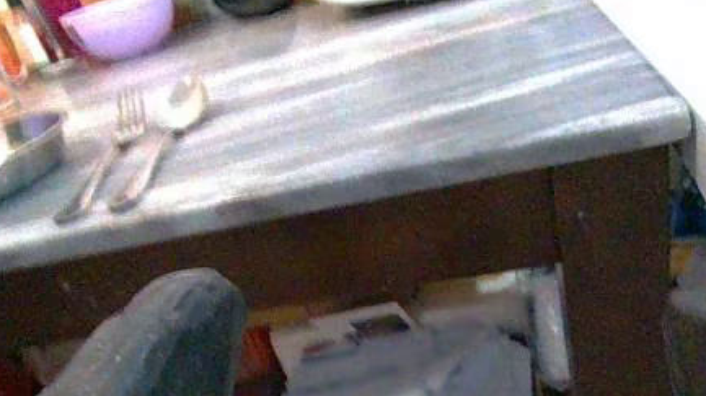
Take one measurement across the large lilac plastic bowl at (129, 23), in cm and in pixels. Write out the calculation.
Actual size ≈ 12.1 cm
Opposite edges: (75, 42), (171, 10)
Size in the image = sqrt((171 - 75)^2 + (42 - 10)^2) = 101 px
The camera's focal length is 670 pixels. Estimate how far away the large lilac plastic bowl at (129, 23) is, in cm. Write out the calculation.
Depth = focal length * actual size / size in the image = 670 * 12.1 / 101 = 80.3 cm
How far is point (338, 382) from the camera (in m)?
0.903
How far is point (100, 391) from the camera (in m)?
0.066
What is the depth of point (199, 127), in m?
0.479
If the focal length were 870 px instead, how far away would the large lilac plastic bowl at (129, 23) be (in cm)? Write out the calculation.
Depth = focal length * actual size / size in the image = 870 * 12.1 / 101 = 104.2 cm
